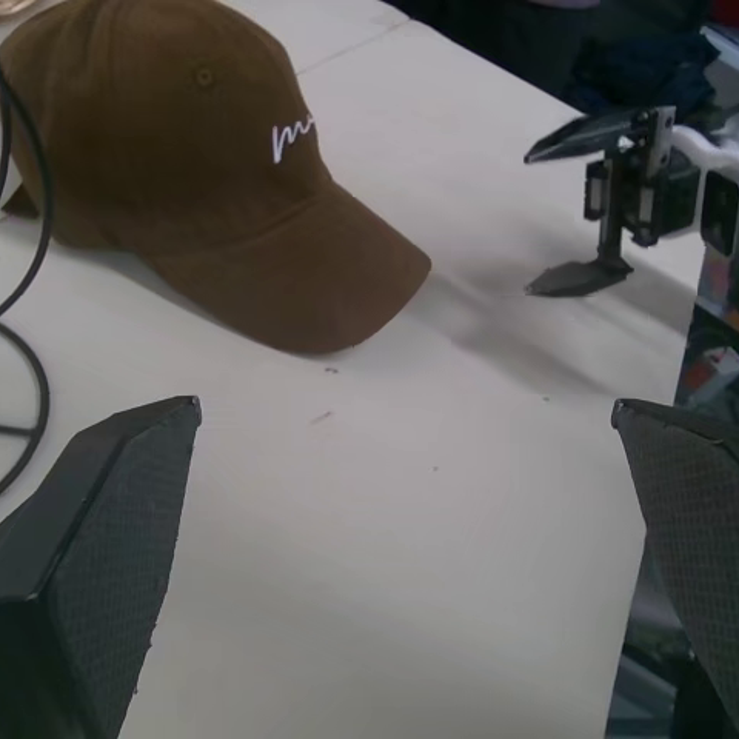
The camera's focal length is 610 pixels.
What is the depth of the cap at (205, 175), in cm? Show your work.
Actual size ≈ 13.4 cm
Opposite edges: (157, 272), (275, 40)
Apparent size = √((275 - 157)² + (272 - 40)²) = 260 px
Depth = focal length · actual size / apparent size = 610 · 13.4 / 260 = 31.4 cm
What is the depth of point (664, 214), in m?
0.334
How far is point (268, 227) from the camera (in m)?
0.330
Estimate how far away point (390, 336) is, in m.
0.359
